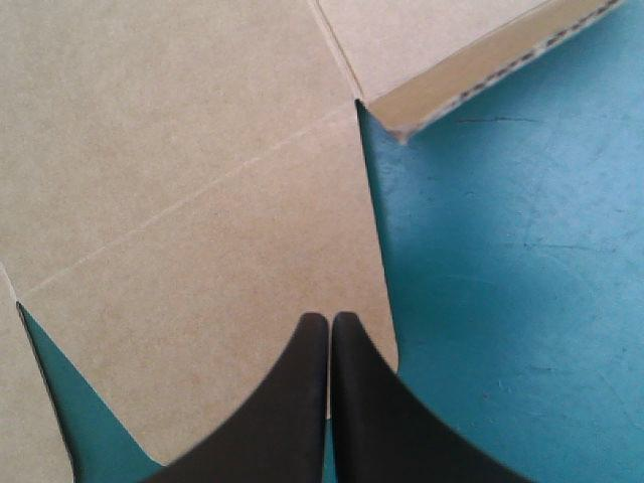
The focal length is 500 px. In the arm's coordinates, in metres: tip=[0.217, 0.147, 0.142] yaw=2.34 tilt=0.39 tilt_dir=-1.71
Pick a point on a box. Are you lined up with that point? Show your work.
Box: at (182, 181)
Where the gripper would land: (366, 297)
Gap right in the image: about -0.074 m
Gap up in the image: about 0.042 m
Image right, in the arm's axes = (cos(yaw), sin(yaw)) = (cos(2.34), sin(2.34)) = (-0.696, 0.718)
Image up, in the arm's axes = (-sin(yaw), cos(yaw)) = (-0.718, -0.696)
Move = gap right * image right + gap up * image up = -0.074 * (-0.696, 0.718) + 0.042 * (-0.718, -0.696) = (0.021, -0.082) m
Target = tip + move = (0.217, 0.147) + (0.021, -0.082) = (0.238, 0.065) m
Length of the move = sqrt(0.021^2 + (-0.082)^2) = 0.085 m
Lined up (within 0.02 m)? 0.085 >= 0.02, so no
